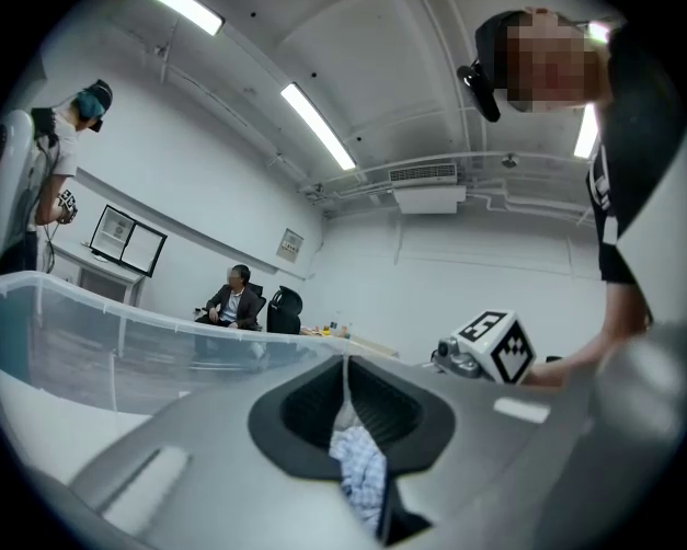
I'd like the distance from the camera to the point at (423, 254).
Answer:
2.35 m
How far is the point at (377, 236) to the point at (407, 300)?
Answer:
1.27 m
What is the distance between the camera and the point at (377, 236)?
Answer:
2.88 m
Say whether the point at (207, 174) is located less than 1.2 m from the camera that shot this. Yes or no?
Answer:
no
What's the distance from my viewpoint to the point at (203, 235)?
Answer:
1.93 m
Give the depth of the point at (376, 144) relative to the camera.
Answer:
1.99 m
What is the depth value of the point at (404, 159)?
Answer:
2.10 m
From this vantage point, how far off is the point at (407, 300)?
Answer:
2.28 m
